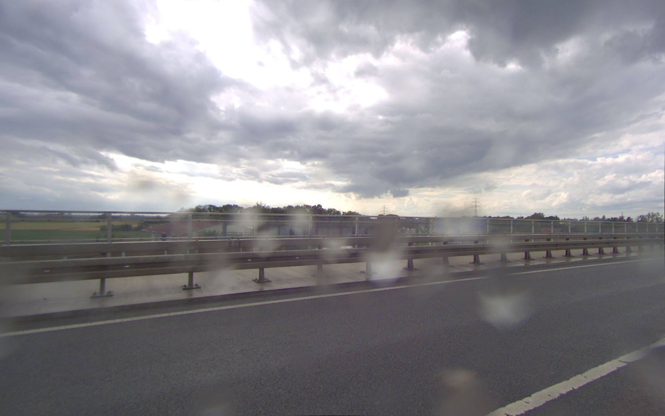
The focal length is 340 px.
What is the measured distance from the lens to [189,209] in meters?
9.14

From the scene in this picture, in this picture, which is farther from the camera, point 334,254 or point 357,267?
point 357,267

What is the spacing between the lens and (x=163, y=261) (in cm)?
575

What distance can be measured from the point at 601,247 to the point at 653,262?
4.23m

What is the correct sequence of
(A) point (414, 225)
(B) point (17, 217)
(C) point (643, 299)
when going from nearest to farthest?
(C) point (643, 299), (B) point (17, 217), (A) point (414, 225)

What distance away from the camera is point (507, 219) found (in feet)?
53.7

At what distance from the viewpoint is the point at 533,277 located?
796 centimetres

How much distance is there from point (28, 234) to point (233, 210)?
4470 mm

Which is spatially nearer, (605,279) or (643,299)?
(643,299)

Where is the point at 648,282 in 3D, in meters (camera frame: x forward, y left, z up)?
(7.52, -6.90, -1.52)

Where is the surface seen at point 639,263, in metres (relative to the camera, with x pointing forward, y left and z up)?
(10.88, -9.72, -1.64)

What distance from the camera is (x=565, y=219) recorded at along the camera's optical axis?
63.6 ft

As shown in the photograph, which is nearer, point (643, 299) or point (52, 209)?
point (643, 299)

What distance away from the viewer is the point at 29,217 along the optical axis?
24.7ft

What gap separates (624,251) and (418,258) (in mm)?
10239

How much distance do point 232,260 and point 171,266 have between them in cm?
103

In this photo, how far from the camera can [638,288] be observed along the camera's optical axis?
694cm

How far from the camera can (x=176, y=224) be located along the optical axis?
29.5ft

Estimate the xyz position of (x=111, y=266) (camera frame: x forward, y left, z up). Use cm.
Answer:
(534, 350, -84)

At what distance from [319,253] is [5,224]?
676 centimetres

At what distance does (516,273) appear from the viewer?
8.54 metres

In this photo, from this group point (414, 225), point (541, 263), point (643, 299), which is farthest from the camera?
point (414, 225)

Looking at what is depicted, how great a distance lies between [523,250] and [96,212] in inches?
499
